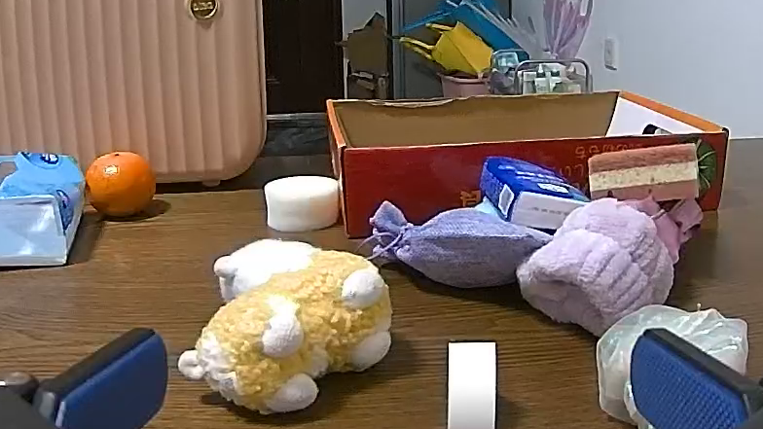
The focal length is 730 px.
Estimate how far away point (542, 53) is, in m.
2.764
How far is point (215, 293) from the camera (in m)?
0.457
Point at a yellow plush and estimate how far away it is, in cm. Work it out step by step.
Pixel: (320, 316)
Edge pixels: (257, 285), (317, 381)
Apparent size = sqrt((317 - 257)**2 + (381 - 285)**2) = 113 px
Real size ~ 5.3 cm
Depth = focal length * real size / apparent size = 730 * 5.3 / 113 = 34.2 cm
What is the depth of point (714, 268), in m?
0.474
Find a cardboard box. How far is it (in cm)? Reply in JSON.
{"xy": [417, 154], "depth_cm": 54.1}
